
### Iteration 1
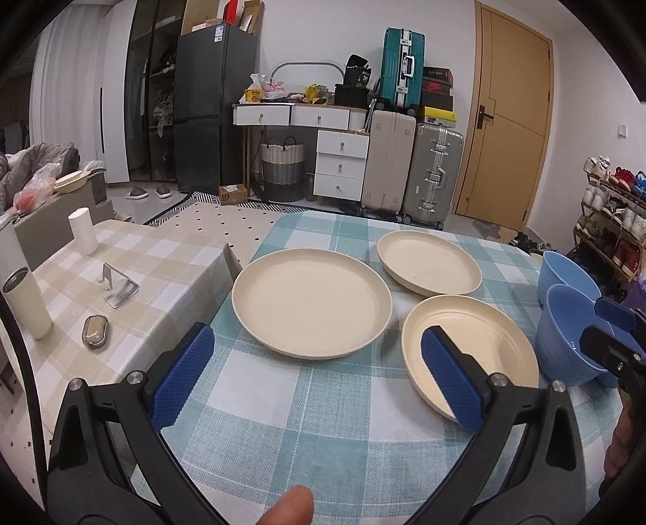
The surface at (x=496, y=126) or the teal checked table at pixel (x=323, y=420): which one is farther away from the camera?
The surface at (x=496, y=126).
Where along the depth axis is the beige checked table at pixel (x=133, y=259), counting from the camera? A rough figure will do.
~0.6 m.
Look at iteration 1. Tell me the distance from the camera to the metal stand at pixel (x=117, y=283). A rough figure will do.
~0.5 m.

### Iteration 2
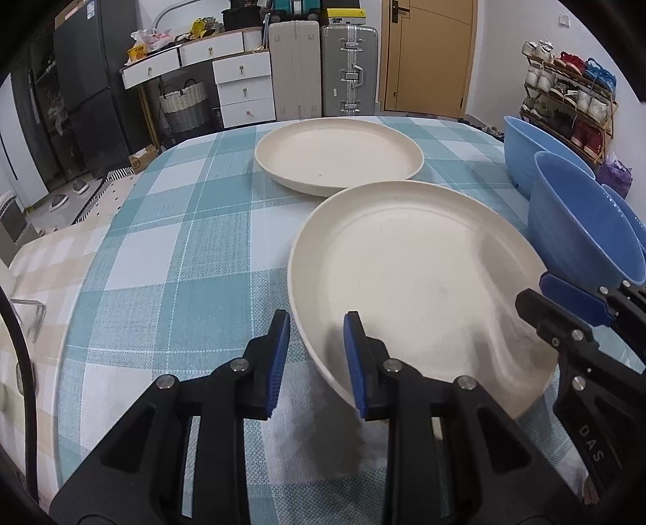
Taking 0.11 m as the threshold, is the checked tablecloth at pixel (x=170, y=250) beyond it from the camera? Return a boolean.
True
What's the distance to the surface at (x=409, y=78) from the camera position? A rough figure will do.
~2.0 m.
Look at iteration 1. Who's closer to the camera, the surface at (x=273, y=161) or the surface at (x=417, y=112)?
The surface at (x=417, y=112).
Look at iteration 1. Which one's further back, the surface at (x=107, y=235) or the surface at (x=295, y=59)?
The surface at (x=295, y=59).
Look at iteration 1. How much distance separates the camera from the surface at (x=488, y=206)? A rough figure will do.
~2.3 m.
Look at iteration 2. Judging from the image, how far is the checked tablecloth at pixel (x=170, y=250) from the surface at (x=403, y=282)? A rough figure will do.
~0.2 m.
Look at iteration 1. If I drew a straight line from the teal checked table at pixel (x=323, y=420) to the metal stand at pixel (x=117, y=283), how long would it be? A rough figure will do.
~0.6 m.
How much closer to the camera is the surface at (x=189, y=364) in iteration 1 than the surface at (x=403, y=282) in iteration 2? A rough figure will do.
0.1 m.
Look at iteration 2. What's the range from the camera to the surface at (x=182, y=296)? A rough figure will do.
~0.2 m.
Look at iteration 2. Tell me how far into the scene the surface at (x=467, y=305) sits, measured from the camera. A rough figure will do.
~0.2 m.
